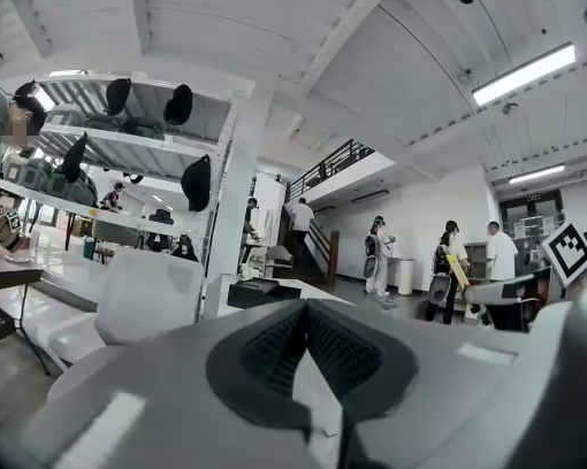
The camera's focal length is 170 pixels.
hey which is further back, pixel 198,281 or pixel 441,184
The farther one is pixel 441,184.
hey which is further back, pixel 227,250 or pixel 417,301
The farther one is pixel 417,301.
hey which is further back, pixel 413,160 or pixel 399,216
The farther one is pixel 399,216.
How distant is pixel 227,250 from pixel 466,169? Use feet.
Looks like 14.1 ft.
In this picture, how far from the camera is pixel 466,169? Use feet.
Around 7.7 ft.
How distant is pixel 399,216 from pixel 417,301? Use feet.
That's roughly 6.7 ft.
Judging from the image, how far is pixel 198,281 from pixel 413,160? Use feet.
About 11.6 ft.
